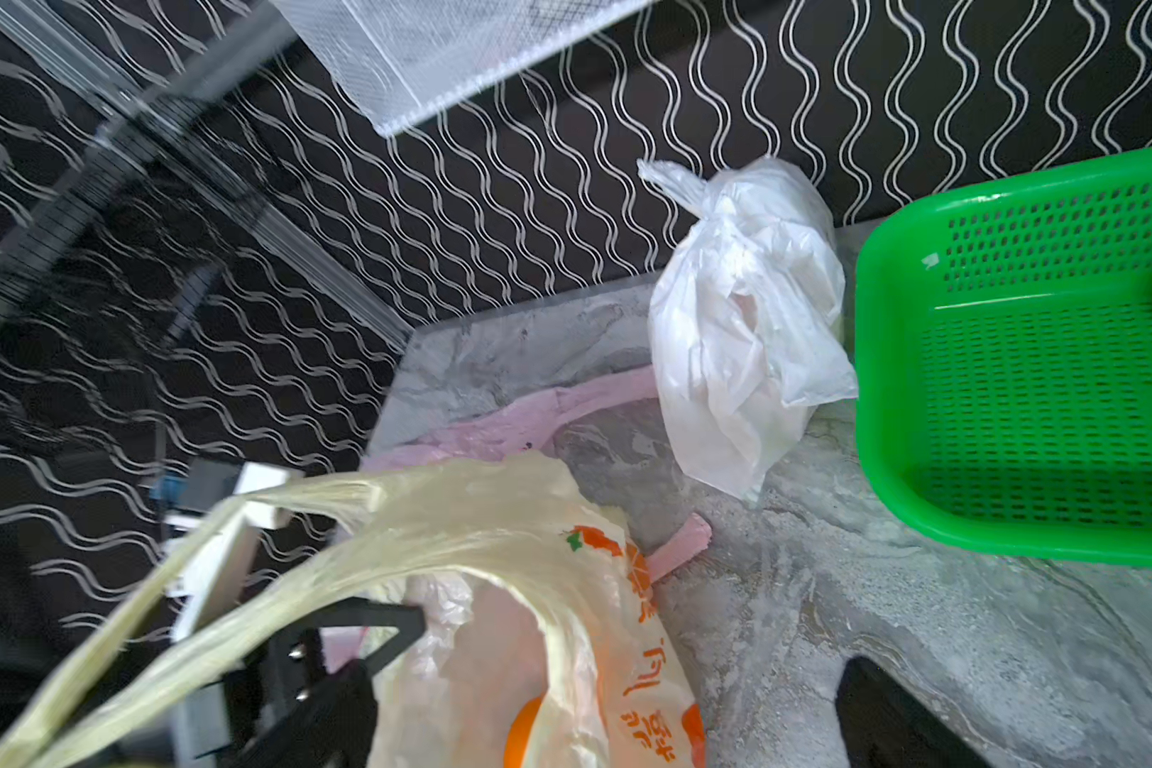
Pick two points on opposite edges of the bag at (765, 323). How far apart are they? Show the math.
Actual size ≈ 15.4 cm
Edge pixels: (650, 336), (839, 316)
Apparent size = √((839 - 650)² + (336 - 316)²) = 190 px
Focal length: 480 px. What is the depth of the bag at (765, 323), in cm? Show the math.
Depth = focal length × actual size / apparent size = 480 × 15.4 / 190 = 38.9 cm
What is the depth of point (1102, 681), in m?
0.29
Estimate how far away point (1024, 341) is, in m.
0.40
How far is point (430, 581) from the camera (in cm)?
29.1
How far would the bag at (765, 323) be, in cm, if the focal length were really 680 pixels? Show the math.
Depth = focal length × actual size / apparent size = 680 × 15.4 / 190 = 55.1 cm
